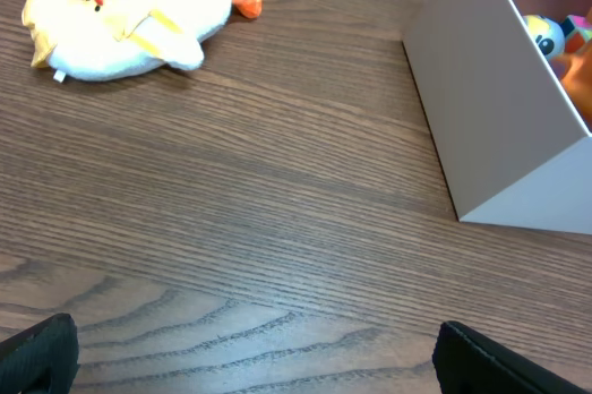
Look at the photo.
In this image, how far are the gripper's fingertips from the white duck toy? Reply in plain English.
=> Around 0.197 m to the white duck toy.
